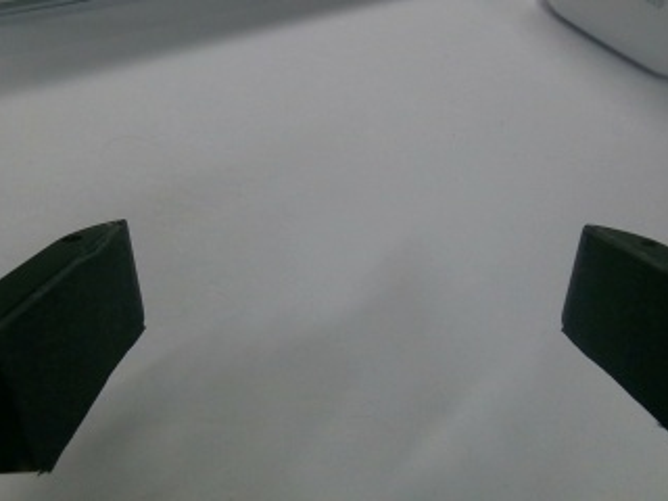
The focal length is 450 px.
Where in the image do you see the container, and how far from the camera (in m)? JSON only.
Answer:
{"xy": [662, 32], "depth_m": 0.252}

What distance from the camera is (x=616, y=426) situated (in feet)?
0.472

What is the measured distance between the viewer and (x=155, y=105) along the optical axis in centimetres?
16.9

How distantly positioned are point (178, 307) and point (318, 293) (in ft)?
0.140

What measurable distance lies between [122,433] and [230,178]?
3.46 inches

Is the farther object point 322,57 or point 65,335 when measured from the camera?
point 322,57

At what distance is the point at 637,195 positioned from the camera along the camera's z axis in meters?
0.210

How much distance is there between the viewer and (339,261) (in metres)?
0.153

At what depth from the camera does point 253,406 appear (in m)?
0.121

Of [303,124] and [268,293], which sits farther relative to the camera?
[303,124]

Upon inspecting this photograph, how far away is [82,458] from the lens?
105 mm

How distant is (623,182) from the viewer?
0.699 feet

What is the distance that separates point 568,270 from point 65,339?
0.557ft

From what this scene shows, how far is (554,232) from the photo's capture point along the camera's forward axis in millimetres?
184

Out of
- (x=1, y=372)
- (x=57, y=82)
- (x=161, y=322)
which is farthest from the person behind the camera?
(x=57, y=82)

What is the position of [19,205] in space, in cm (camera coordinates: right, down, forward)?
(-9.6, -1.4, 13.5)

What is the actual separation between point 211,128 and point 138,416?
105mm

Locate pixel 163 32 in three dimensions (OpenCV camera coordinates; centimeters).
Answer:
(-7.3, -9.4, 19.2)
